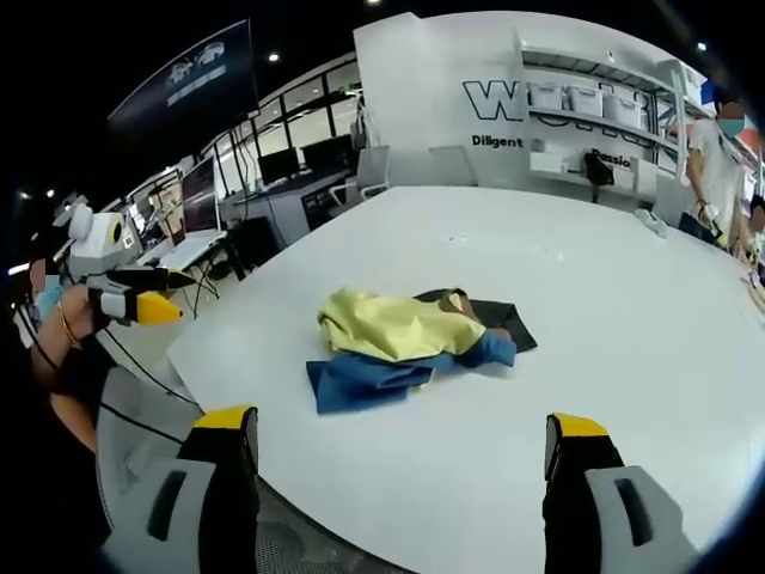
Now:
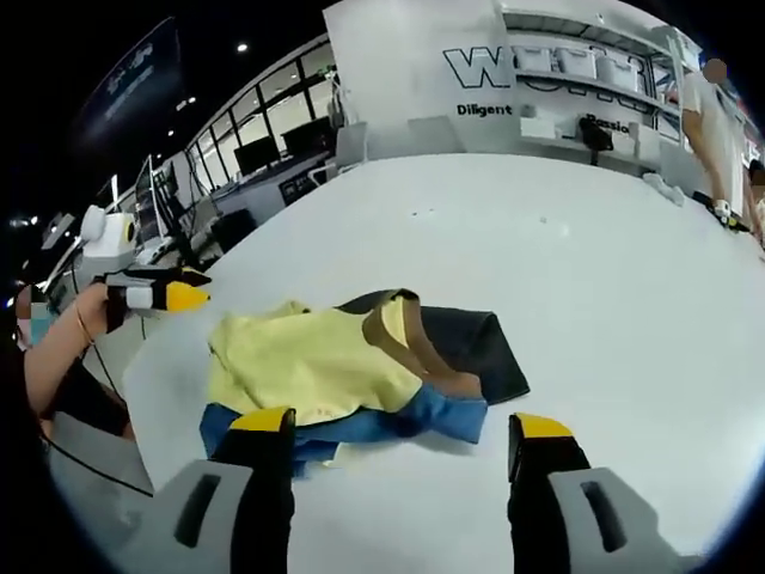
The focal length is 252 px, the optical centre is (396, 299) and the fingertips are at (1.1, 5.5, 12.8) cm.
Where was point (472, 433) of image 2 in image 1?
[510, 360]
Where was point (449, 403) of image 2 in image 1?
[499, 341]
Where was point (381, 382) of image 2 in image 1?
[462, 330]
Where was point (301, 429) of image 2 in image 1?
[410, 362]
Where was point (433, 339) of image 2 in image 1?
[479, 317]
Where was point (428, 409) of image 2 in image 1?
[488, 344]
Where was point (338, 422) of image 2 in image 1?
[432, 358]
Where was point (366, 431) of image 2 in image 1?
[446, 364]
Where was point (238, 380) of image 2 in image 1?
[361, 334]
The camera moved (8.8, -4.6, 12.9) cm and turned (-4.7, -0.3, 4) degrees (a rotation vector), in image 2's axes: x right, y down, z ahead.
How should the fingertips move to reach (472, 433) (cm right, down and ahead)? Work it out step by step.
In image 1: (510, 360)
Lens distortion: too large to triangulate
Depth by eye: about 13.9 cm
Right of the camera: about 4.8 cm
Down from the camera: about 8.5 cm
Offset = (right, down, depth) - fingertips = (4.8, 8.5, 13.9) - (1.1, 5.5, 12.8) = (3.7, 3.0, 1.1) cm
Would closing now pinch that exact spot? no
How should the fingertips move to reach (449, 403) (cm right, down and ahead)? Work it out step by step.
In image 1: (499, 341)
Lens distortion: small
With the camera's turn undone = (499, 341) rotated by (4.7, 0.3, -4) degrees = (502, 313)
Parallax in y = 313 - 403 = -90 px
Pixels from centre = 313 - 299 = 14 px
Depth = (focal length * move down - pixels from centre * move ahead) / parallax = (252 * (-4.6) - 14 * 12.9) / (-90) = (-1159.2 - 180.6) / (-90) = -1339.8 / (-90) = 14.9 cm
Right of the camera: about 3.4 cm
Down from the camera: about 6.6 cm
Offset = (right, down, depth) - fingertips = (3.4, 6.6, 14.9) - (1.1, 5.5, 12.8) = (2.3, 1.1, 2.1) cm
Would closing now pinch that exact spot? no
